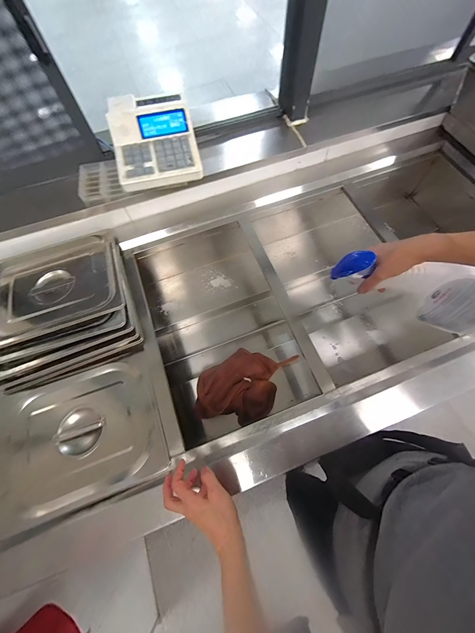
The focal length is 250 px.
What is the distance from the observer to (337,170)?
82.2 cm

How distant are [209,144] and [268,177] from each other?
207 millimetres

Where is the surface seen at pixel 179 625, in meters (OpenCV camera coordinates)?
(-0.238, 1.260, 1.035)

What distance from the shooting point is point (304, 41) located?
61.5cm

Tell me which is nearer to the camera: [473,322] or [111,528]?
[473,322]

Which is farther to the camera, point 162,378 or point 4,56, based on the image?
point 4,56

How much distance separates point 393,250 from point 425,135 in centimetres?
72.4

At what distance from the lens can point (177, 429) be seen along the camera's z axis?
0.533 metres

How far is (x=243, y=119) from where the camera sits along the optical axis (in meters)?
0.740

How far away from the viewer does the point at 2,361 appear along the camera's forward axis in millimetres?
546

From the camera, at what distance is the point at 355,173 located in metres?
0.803

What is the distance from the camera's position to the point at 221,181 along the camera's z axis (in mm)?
738

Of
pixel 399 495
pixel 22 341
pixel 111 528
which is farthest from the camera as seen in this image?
pixel 111 528

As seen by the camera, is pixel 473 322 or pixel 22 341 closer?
pixel 473 322

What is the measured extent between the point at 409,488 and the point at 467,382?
348 millimetres

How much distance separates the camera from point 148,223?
0.762 metres

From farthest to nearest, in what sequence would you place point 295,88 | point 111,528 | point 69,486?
point 111,528
point 295,88
point 69,486

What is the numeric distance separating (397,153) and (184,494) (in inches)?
44.38

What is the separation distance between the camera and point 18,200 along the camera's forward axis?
27.02 inches

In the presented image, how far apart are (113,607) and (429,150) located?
1837mm

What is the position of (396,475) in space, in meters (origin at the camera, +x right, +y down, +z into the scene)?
(0.217, 0.217, 0.346)

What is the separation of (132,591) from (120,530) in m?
0.200

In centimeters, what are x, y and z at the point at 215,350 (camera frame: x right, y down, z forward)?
(-7.4, 11.2, 83.3)
